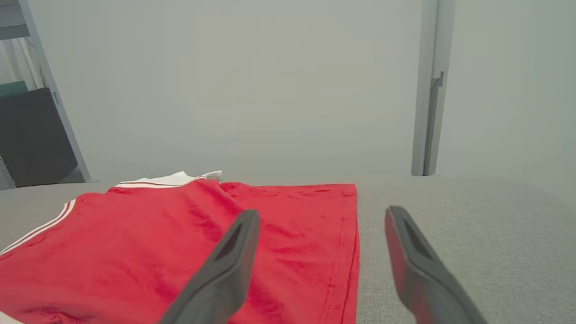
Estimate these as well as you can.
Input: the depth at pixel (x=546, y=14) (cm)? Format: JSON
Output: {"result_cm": 64.7}
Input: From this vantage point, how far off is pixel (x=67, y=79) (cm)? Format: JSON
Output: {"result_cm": 91.9}
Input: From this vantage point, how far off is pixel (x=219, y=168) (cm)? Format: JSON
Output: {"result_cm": 92.3}
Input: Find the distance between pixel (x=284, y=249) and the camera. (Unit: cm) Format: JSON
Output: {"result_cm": 33.1}
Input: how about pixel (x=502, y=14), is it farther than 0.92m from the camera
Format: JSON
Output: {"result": false}
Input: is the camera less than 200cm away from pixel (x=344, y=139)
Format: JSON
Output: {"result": true}
